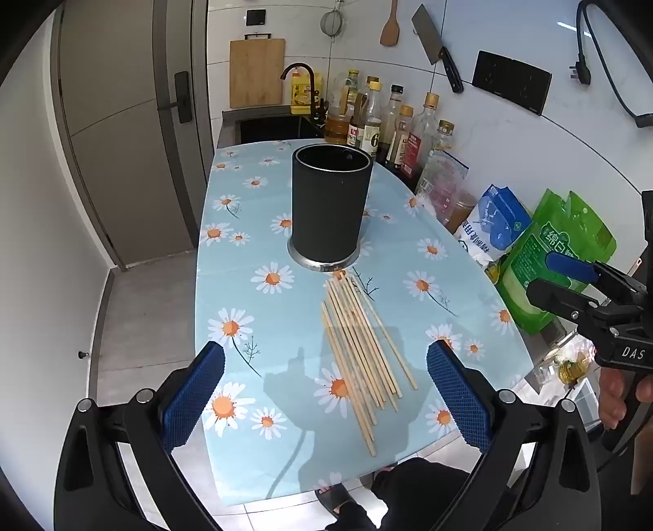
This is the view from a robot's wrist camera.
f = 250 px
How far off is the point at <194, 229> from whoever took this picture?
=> 1471mm.
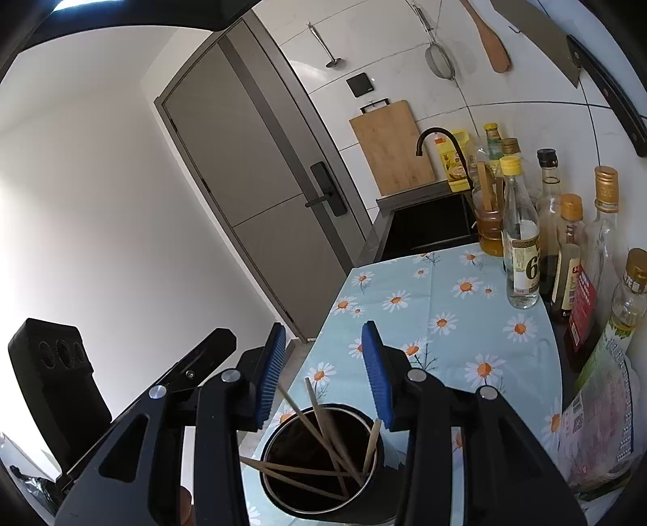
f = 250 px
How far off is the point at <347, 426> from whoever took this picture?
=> 185mm.
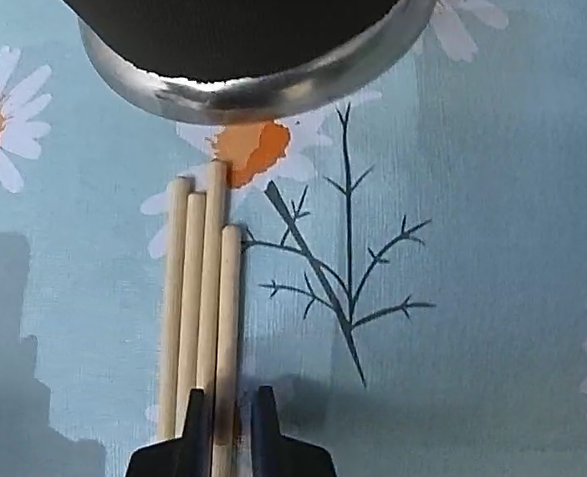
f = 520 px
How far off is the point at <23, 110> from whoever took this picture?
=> 155mm.
